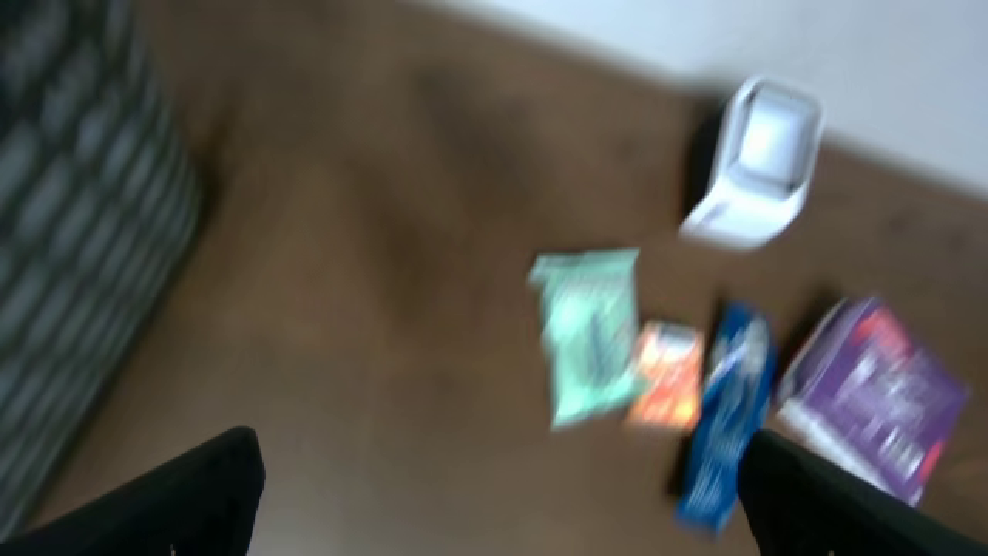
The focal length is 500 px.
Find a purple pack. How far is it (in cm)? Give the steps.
Position in the image: (872, 400)
Edge pixels: (802, 348), (947, 437)
Span in pixels = √((947 - 802)² + (437 - 348)²) = 170 px
Physical span ≈ 14.6 cm
Distance from the camera = focal length × physical span / span in pixels = 500 × 14.6 / 170 = 42.9 cm
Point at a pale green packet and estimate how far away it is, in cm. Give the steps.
Position in the image: (584, 280)
Edge pixels: (582, 254), (594, 412)
Span in pixels = √((594 - 582)² + (412 - 254)²) = 158 px
Physical span ≈ 13.6 cm
Distance from the camera = focal length × physical span / span in pixels = 500 × 13.6 / 158 = 43.0 cm
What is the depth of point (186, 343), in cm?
34.5
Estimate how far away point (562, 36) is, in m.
0.471
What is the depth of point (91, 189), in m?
0.210
